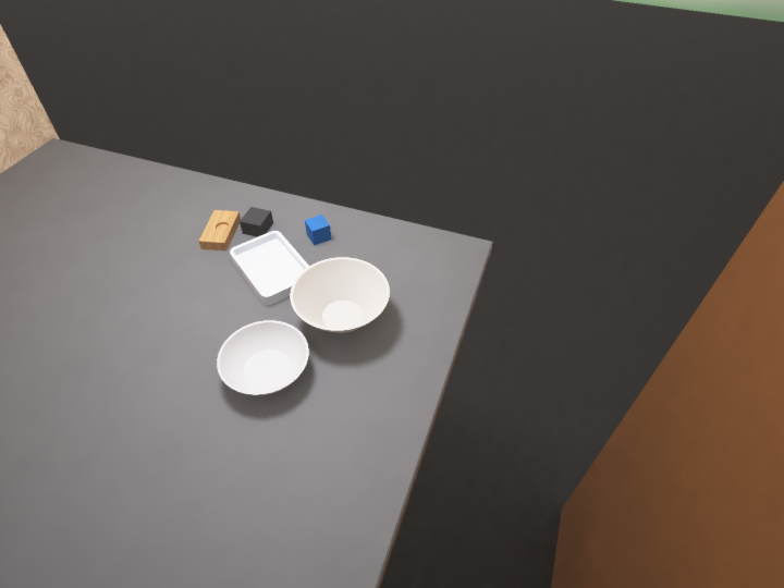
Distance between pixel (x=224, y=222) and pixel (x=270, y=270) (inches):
5
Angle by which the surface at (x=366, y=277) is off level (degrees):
56
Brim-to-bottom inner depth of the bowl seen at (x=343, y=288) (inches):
2
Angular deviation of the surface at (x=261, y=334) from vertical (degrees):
37
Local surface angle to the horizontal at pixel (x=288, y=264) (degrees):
0
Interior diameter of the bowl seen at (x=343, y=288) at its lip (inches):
5
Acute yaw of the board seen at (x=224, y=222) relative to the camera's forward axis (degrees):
5
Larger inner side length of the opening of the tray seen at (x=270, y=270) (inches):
5
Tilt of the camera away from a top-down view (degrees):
42
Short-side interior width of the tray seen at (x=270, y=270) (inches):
3
